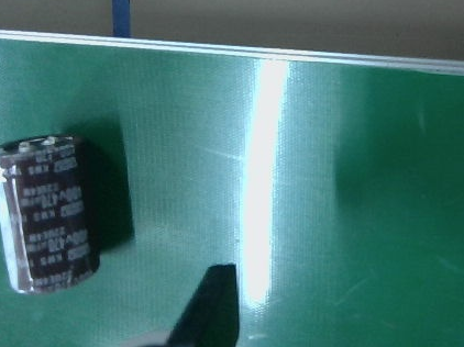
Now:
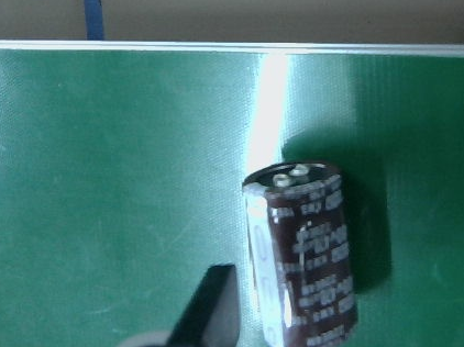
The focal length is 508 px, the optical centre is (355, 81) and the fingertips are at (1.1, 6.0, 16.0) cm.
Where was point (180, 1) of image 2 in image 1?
[210, 3]
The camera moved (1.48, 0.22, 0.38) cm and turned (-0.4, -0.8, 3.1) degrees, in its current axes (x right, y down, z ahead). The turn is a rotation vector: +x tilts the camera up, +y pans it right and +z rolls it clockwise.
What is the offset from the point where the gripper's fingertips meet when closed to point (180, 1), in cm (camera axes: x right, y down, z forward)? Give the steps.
In image 1: (210, 3)
Lens distortion: small
With the camera's turn undone = (210, 3) rotated by (0.4, 0.8, -3.1) degrees = (213, 7)
Disparity in x = 213 - 180 = 33 px
Pixels from centre = 213 - 355 = -142 px
Depth = (focal length * move right - pixels from centre * move ahead) / disparity = (508 * 1.48 - (-142) * 0.38) / 33 = (751.84 - (-53.96)) / 33 = 805.8 / 33 = 24.4 cm
Right of the camera = (x - centre x) * depth / focal length = (180 - 355) * 24.4 / 508 = -8.4 cm
Down from the camera = (y - centre y) * depth / focal length = (1 - 81) * 24.4 / 508 = -3.8 cm
From the fingertips = (right, down, depth) - fingertips = (-8.4, -3.8, 24.4) - (1.1, 6.0, 16.0) = (-9.5, -9.8, 8.4) cm
Would the fingertips close on that exact spot? no
